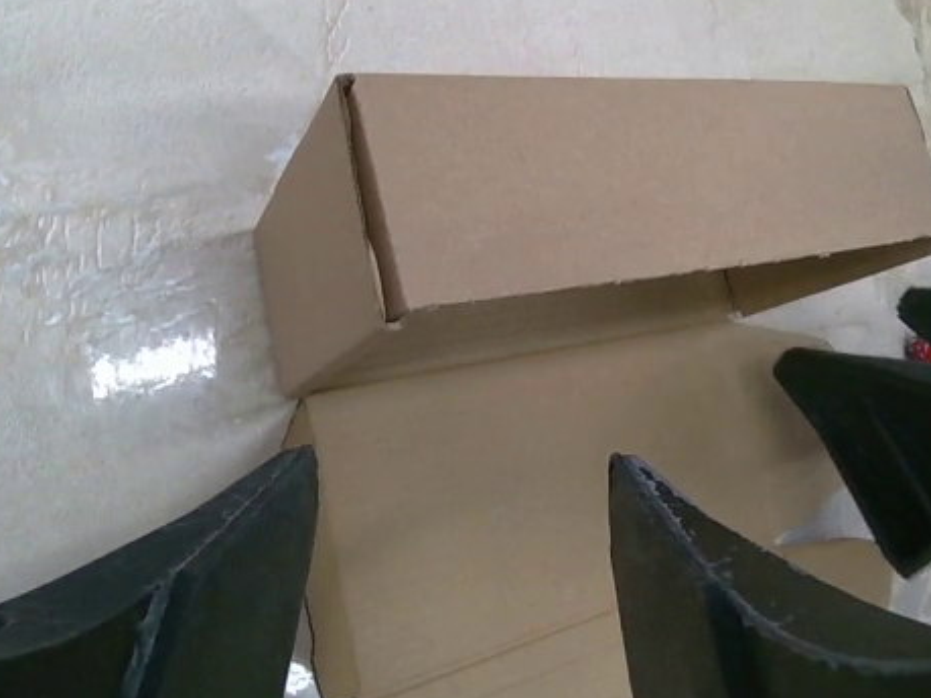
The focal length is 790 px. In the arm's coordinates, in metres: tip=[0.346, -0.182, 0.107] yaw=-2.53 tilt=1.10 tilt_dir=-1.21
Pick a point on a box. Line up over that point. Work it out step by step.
Box: at (512, 264)
Spot straight below the gripper: (331, 479)
Offset right in the image ~ 0.010 m
Offset up in the image ~ 0.040 m
Image right, in the arm's axes = (cos(yaw), sin(yaw)) = (cos(-2.53), sin(-2.53)) = (-0.819, -0.574)
Image up, in the arm's axes = (-sin(yaw), cos(yaw)) = (0.574, -0.819)
Move = offset right * image right + offset up * image up = 0.010 * (-0.819, -0.574) + 0.040 * (0.574, -0.819) = (0.015, -0.038) m
New position = tip + move = (0.346, -0.182) + (0.015, -0.038) = (0.361, -0.220) m
Distance to move = sqrt(0.015**2 + (-0.038)**2) = 0.041 m
Lined up before moving (within 0.02 m)? 0.041 >= 0.02, so no
